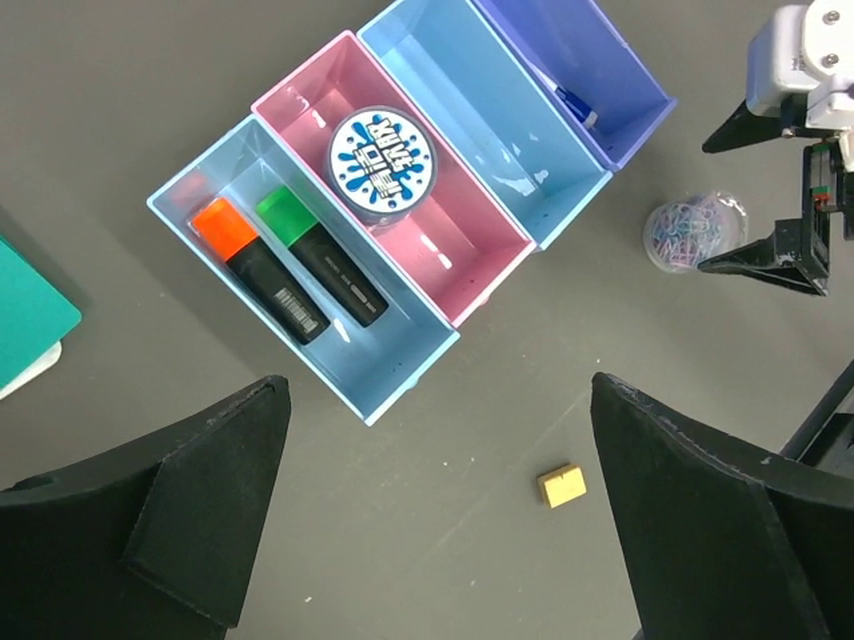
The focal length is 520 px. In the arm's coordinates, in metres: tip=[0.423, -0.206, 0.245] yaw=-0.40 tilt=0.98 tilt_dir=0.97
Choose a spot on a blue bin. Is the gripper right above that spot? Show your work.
Blue bin: at (375, 363)
Where the gripper would land: (354, 372)
Gap right in the picture ≈ 0.015 m
Gap up in the picture ≈ 0.006 m
Picture right, in the arm's axes = (cos(yaw), sin(yaw)) = (cos(-0.40), sin(-0.40)) = (0.921, -0.389)
Picture up, in the arm's axes = (-sin(yaw), cos(yaw)) = (0.389, 0.921)
Move = gap right * picture right + gap up * picture up = 0.015 * (0.921, -0.389) + 0.006 * (0.389, 0.921) = (0.016, 0.000) m
Goal = tip + move = (0.423, -0.206) + (0.016, 0.000) = (0.439, -0.206) m
Distance to move = sqrt(0.016^2 + 0.000^2) = 0.016 m
Lined up (within 0.02 m)? 0.016 < 0.02, so yes
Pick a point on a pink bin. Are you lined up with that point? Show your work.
Pink bin: at (458, 246)
Where the gripper would land: (354, 372)
Gap right in the picture ≈ 0.074 m
Gap up in the picture ≈ 0.091 m
Picture right, in the arm's axes = (cos(yaw), sin(yaw)) = (cos(-0.40), sin(-0.40)) = (0.921, -0.389)
Picture up, in the arm's axes = (-sin(yaw), cos(yaw)) = (0.389, 0.921)
Move = gap right * picture right + gap up * picture up = 0.074 * (0.921, -0.389) + 0.091 * (0.389, 0.921) = (0.104, 0.055) m
Goal = tip + move = (0.423, -0.206) + (0.104, 0.055) = (0.527, -0.151) m
Distance to move = sqrt(0.104^2 + 0.055^2) = 0.118 m
Lined up (within 0.02 m)? 0.118 >= 0.02, so no
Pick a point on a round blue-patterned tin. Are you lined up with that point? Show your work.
Round blue-patterned tin: at (383, 170)
Where the gripper would land: (354, 372)
Gap right in the picture ≈ 0.007 m
Gap up in the picture ≈ 0.116 m
Picture right, in the arm's axes = (cos(yaw), sin(yaw)) = (cos(-0.40), sin(-0.40)) = (0.921, -0.389)
Picture up, in the arm's axes = (-sin(yaw), cos(yaw)) = (0.389, 0.921)
Move = gap right * picture right + gap up * picture up = 0.007 * (0.921, -0.389) + 0.116 * (0.389, 0.921) = (0.052, 0.104) m
Goal = tip + move = (0.423, -0.206) + (0.052, 0.104) = (0.475, -0.102) m
Distance to move = sqrt(0.052^2 + 0.104^2) = 0.116 m
Lined up (within 0.02 m)? 0.116 >= 0.02, so no
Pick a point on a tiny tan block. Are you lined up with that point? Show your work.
Tiny tan block: at (562, 486)
Where the gripper would land: (354, 372)
Gap right in the picture ≈ 0.158 m
Gap up in the picture ≈ -0.088 m
Picture right, in the arm's axes = (cos(yaw), sin(yaw)) = (cos(-0.40), sin(-0.40)) = (0.921, -0.389)
Picture up, in the arm's axes = (-sin(yaw), cos(yaw)) = (0.389, 0.921)
Move = gap right * picture right + gap up * picture up = 0.158 * (0.921, -0.389) + (-0.088) * (0.389, 0.921) = (0.111, -0.143) m
Goal = tip + move = (0.423, -0.206) + (0.111, -0.143) = (0.534, -0.349) m
Distance to move = sqrt(0.111^2 + (-0.143)^2) = 0.181 m
Lined up (within 0.02 m)? 0.181 >= 0.02, so no
